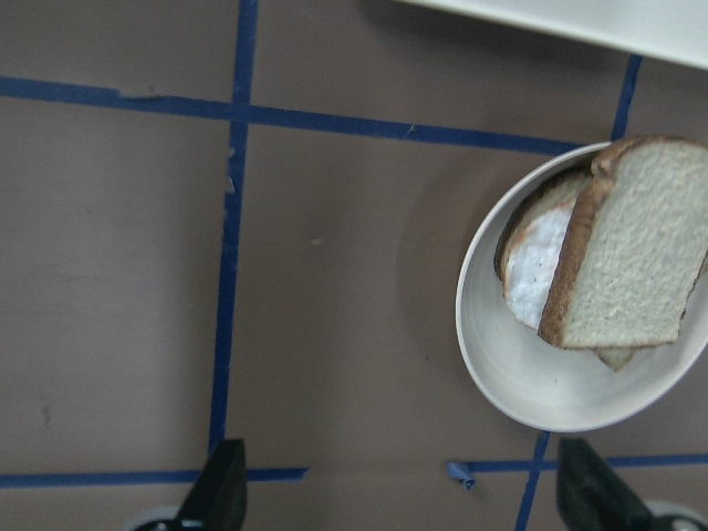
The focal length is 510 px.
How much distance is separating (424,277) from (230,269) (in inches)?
4.63

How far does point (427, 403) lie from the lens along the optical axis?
1.142 ft

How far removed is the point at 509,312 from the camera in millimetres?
328

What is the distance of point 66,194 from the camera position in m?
0.27

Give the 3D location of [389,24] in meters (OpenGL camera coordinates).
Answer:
(0.017, 0.127, -0.268)

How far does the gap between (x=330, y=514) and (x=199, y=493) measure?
0.880 feet

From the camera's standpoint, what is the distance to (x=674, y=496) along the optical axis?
0.41 m

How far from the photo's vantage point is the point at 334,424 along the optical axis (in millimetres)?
337

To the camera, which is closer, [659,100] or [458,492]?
[659,100]

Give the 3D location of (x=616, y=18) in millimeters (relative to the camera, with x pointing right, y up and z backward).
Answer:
(144, 139, -284)

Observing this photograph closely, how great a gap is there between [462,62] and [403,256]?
0.374ft

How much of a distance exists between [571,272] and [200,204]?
0.21m

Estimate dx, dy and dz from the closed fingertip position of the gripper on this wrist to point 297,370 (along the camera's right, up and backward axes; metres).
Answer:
(-0.050, -0.006, -0.160)

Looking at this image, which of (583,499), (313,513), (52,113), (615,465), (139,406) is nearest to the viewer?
(583,499)

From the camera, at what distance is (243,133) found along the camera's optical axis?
27.7 cm

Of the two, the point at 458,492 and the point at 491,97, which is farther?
the point at 458,492

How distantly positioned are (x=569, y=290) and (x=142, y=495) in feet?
0.95

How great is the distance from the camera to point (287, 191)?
285mm

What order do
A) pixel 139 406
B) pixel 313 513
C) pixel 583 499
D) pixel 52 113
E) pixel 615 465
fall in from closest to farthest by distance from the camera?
pixel 583 499
pixel 52 113
pixel 139 406
pixel 313 513
pixel 615 465

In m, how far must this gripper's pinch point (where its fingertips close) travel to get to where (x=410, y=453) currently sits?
0.21

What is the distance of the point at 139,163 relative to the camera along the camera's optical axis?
0.893 feet

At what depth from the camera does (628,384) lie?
34.9 centimetres

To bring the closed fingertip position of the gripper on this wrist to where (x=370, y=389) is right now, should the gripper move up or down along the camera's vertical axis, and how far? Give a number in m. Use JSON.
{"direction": "down", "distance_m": 0.022}

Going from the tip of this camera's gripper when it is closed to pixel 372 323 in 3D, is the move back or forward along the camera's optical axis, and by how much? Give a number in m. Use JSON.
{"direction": "forward", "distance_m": 0.161}

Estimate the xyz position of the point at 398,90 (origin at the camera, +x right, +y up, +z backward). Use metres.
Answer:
(0.023, 0.097, -0.279)

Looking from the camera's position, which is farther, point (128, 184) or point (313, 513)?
point (313, 513)

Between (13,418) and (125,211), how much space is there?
140 mm
